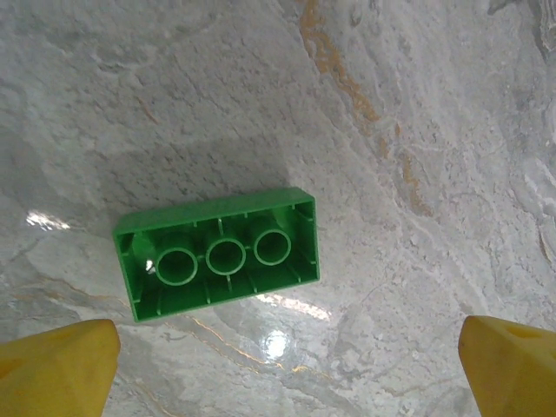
Prompt: Would you need to slide right to line up with the green brick seen at (x=195, y=255)? Return a boolean.
Response: false

Prompt: In the approach direction, what's the distance between the fingertips and the green brick seen at (x=195, y=255), in cm? Just the number.
Response: 2.7

Prompt: Vertically, in the gripper's view, how far is the green brick seen at (x=195, y=255) from the jaws' center line, in cm?
Response: up by 0.8

